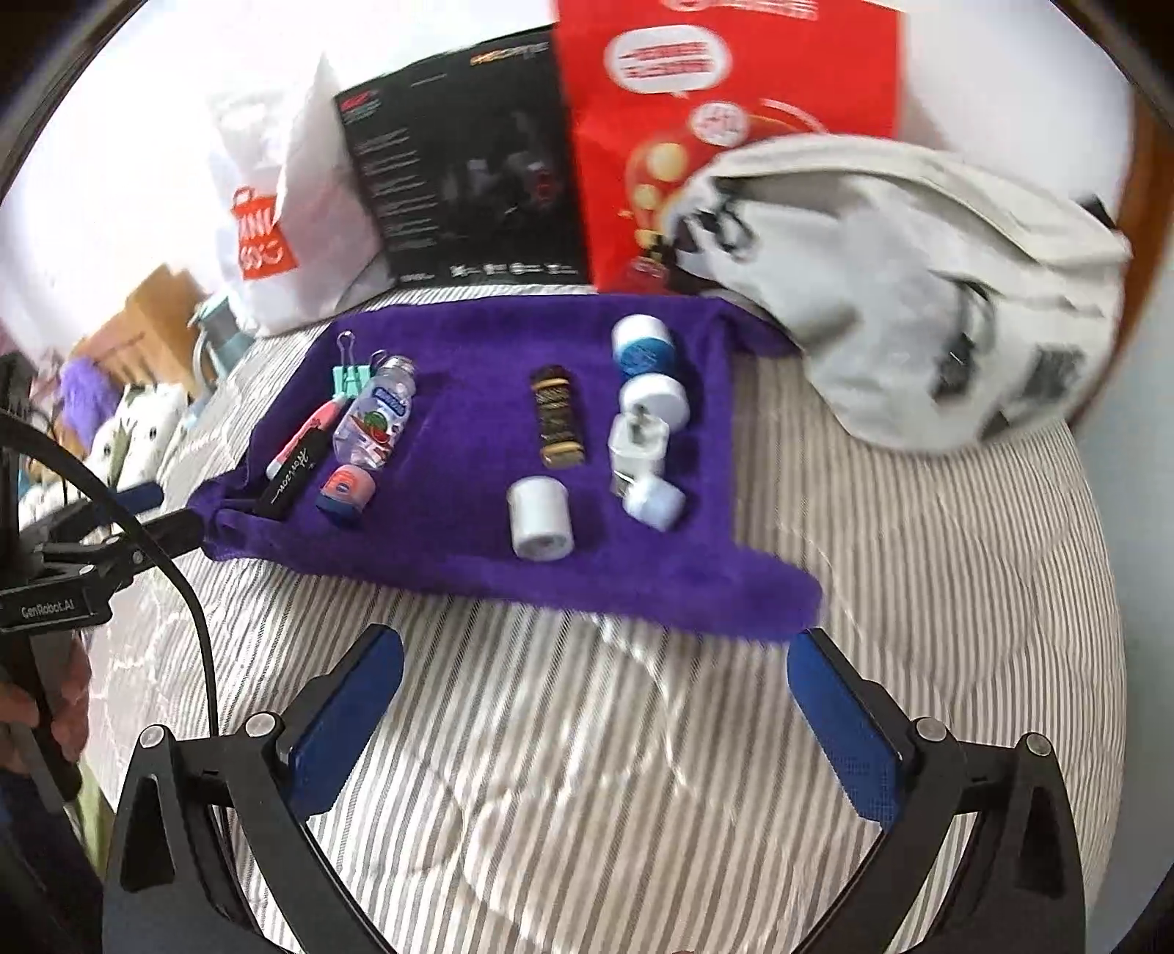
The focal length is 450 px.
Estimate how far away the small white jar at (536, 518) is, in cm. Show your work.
Physical size ≈ 2.9 cm
Endpoints: (509, 522), (570, 515)
Size in the image = √((570 - 509)² + (522 - 515)²) = 61 px
Distance from the camera = focal length × physical size / size in the image = 450 × 2.9 / 61 = 21.4 cm
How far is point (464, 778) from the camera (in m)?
0.17
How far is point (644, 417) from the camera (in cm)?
23.5
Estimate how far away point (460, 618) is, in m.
0.22
